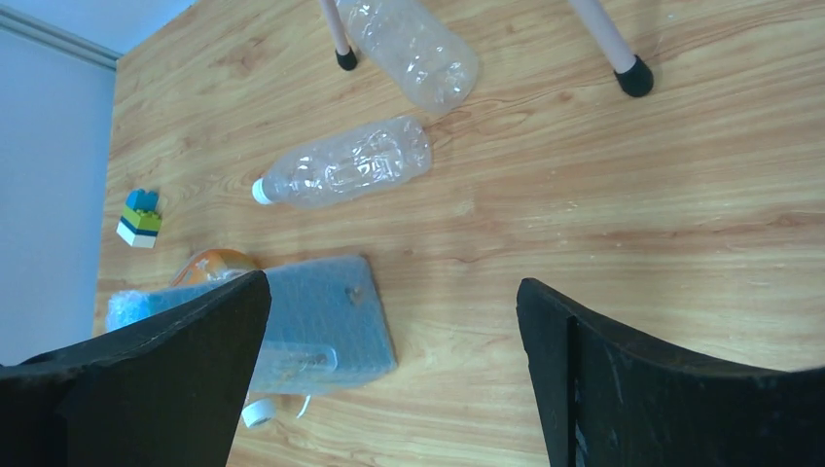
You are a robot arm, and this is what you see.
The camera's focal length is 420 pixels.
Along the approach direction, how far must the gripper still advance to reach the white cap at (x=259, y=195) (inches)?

approximately 9.4 inches

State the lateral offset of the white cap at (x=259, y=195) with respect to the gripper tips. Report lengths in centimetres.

15.7 centimetres left

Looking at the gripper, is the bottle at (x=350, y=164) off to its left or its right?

left

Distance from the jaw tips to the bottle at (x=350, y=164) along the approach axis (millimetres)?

approximately 191 millimetres

